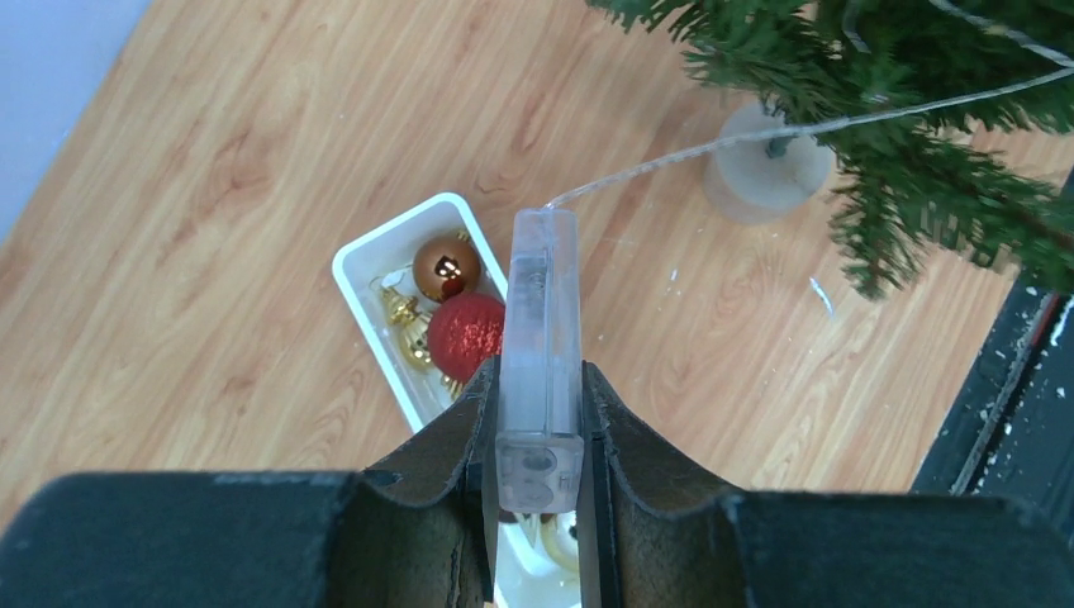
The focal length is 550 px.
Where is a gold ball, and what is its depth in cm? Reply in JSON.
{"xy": [445, 269], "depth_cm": 37.1}
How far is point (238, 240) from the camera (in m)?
0.431
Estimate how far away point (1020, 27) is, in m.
0.159
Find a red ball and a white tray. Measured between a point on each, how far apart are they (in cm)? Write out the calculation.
Red ball: pixel (467, 317), depth ≈ 33.3 cm
White tray: pixel (535, 583), depth ≈ 34.7 cm
Gap across the image ≈ 17.4 cm
Depth gap = 34.7 - 33.3 = 1.4 cm
Straight-line distance = √(gap across the image² + depth gap²) = √(17.4² + 1.4²) = 17.5 cm
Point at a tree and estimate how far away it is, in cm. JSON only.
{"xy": [934, 189], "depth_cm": 18.0}
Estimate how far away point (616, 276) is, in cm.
40.4
